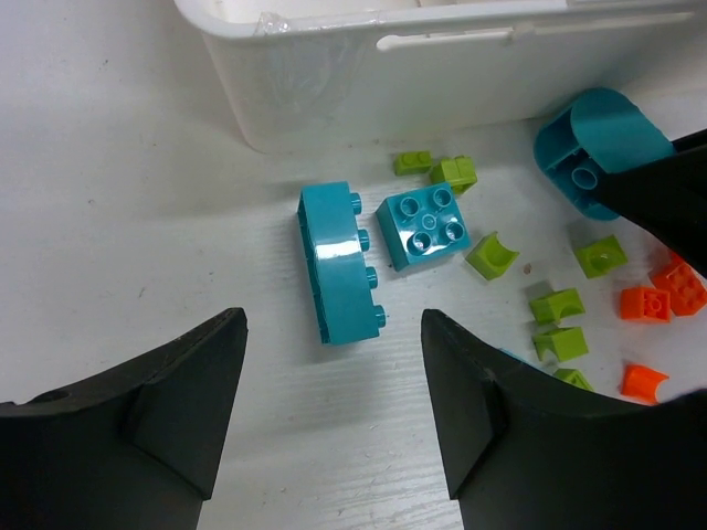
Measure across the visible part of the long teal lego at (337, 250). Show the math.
Real span: about 6.3 cm
Edges: (324, 184), (356, 342)
Span in the image = sqrt((356 - 324)^2 + (342 - 184)^2) = 161 px
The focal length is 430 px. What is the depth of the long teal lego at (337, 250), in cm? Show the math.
Distance from the camera = focal length * real span / span in the image = 430 * 6.3 / 161 = 16.8 cm
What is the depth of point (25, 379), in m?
0.169
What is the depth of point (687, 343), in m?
0.223
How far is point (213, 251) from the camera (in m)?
0.191
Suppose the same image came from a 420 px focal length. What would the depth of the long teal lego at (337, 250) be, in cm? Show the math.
Distance from the camera = focal length * real span / span in the image = 420 * 6.3 / 161 = 16.4 cm
